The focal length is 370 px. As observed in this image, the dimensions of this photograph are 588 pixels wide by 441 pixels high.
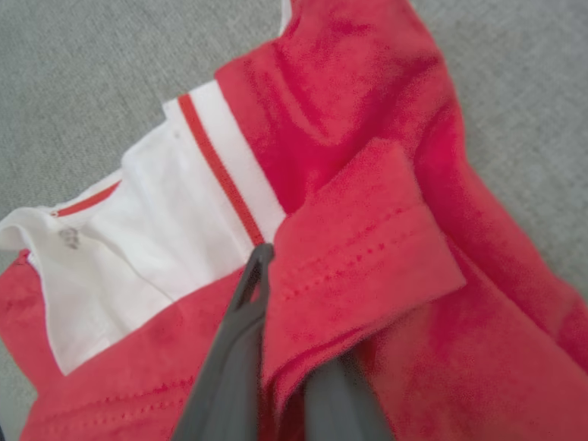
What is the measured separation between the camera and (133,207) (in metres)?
0.119

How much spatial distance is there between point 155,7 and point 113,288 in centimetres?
11.5

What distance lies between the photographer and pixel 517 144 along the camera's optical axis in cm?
10.5

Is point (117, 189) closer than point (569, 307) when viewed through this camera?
No

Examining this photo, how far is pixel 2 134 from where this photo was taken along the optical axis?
175 millimetres

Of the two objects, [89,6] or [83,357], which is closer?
[83,357]

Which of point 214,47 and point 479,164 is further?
point 214,47

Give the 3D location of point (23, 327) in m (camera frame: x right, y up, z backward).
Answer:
(-0.101, -0.040, -0.131)

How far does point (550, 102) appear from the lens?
10.6 centimetres

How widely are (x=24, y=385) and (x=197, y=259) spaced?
10.5 centimetres

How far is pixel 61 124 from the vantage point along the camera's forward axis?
15.9 centimetres

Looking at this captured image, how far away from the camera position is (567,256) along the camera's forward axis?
0.097m

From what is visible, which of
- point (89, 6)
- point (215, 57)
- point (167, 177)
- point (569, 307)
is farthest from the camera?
point (89, 6)

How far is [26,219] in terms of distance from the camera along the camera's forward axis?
13.5 centimetres

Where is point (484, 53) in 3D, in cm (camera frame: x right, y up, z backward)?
(5.6, 5.0, -11.3)

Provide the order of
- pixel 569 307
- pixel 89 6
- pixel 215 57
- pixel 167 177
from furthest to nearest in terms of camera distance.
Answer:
pixel 89 6 > pixel 215 57 > pixel 167 177 > pixel 569 307

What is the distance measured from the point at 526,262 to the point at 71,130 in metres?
0.173

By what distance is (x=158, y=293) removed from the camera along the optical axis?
0.391 feet

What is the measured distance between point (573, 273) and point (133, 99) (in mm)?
158

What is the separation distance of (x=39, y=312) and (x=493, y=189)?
15.8 centimetres

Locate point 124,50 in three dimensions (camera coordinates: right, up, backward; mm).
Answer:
(-71, 71, -153)

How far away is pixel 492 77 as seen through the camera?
0.111 m

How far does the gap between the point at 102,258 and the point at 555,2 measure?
165 millimetres
